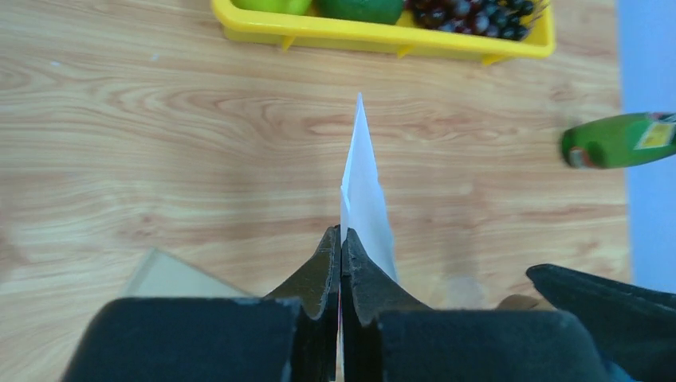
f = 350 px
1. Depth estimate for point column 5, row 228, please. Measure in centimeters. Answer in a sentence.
Along the camera's viewing axis, point column 5, row 228 is 23.1 centimeters out.
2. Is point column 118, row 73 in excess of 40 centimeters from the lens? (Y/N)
N
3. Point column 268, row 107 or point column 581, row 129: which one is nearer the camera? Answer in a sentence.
For point column 268, row 107 versus point column 581, row 129, closer to the camera is point column 268, row 107.
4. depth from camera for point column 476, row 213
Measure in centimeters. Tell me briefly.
Point column 476, row 213 sits 41.5 centimeters from the camera.
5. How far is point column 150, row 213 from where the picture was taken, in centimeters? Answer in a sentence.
Point column 150, row 213 lies at roughly 26.8 centimeters from the camera.
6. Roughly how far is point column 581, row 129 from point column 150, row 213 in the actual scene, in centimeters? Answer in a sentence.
Point column 581, row 129 and point column 150, row 213 are 52.8 centimeters apart.
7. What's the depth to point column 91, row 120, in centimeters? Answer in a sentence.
The picture puts point column 91, row 120 at a depth of 25.3 centimeters.
